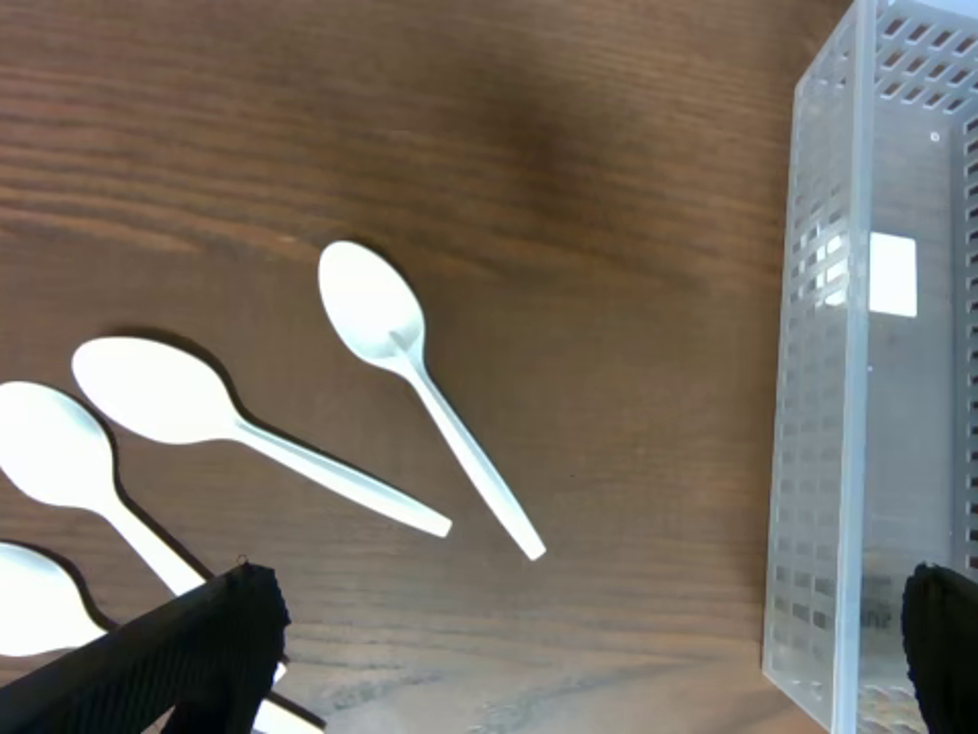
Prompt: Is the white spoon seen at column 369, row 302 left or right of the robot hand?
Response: left

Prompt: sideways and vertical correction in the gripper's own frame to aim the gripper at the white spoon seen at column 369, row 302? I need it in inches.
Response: 3.9 inches to the left, 1.4 inches down

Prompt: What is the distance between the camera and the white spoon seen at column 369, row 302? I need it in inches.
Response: around 12.0 inches

